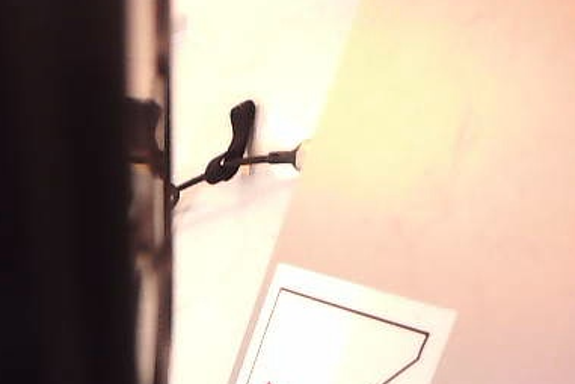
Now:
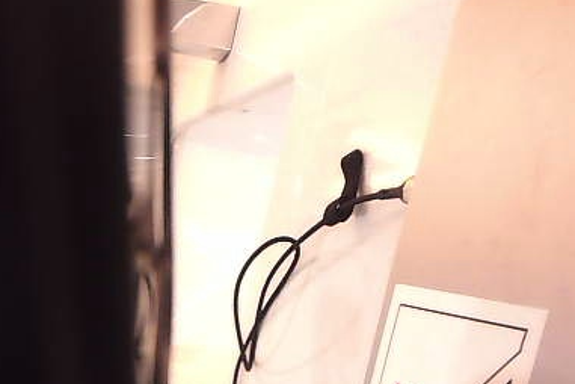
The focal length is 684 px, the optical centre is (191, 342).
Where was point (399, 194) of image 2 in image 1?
[291, 159]
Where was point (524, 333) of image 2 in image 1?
[424, 337]
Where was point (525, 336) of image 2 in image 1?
[426, 341]
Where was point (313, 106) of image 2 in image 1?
[205, 53]
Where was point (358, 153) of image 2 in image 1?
[250, 105]
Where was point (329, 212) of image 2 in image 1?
[213, 168]
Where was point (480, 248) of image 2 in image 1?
[381, 229]
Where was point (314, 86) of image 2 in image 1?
[209, 31]
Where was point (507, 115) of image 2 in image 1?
[429, 71]
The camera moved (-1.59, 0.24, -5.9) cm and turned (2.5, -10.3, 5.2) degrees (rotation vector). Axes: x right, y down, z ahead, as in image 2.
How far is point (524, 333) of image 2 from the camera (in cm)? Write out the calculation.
In image 1: (424, 337)
Lens distortion: small
With the camera's turn undone = (424, 337) rotated by (-2.5, 10.3, -5.2) degrees = (572, 339)
Shift in x = 572 - 524 = 48 px
Pixels from centre = 572 - 191 = 381 px
Depth = (focal length · move right - pixels from centre · move ahead) / shift = (684 · (-1.59) - 381 · (-5.9)) / 48 = (-1087.56 - (-2247.9)) / 48 = 1160.34 / 48 = 24.2 cm
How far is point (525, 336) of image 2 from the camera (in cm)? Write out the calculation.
In image 1: (426, 341)
Lens distortion: small
With the camera's turn undone = (426, 341) rotated by (-2.5, 10.3, -5.2) degrees = (574, 343)
Shift in x = 574 - 525 = 49 px
Pixels from centre = 574 - 191 = 383 px
Depth = (focal length · move right - pixels from centre · move ahead) / shift = (684 · (-1.59) - 383 · (-5.9)) / 49 = (-1087.56 - (-2259.7)) / 49 = 1172.14 / 49 = 23.9 cm
